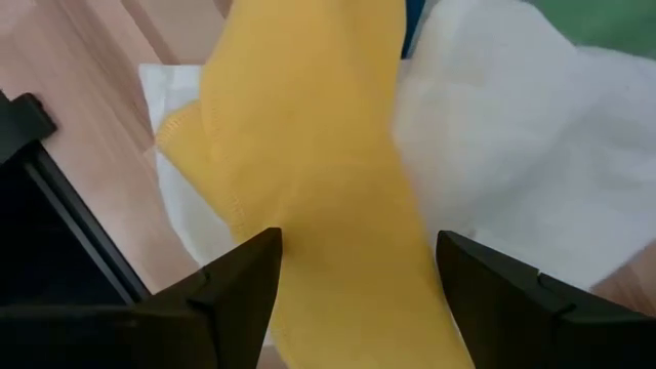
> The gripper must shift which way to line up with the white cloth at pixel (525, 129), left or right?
right
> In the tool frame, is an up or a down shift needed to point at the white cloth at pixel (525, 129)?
up
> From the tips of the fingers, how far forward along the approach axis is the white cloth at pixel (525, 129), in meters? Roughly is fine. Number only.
0.02
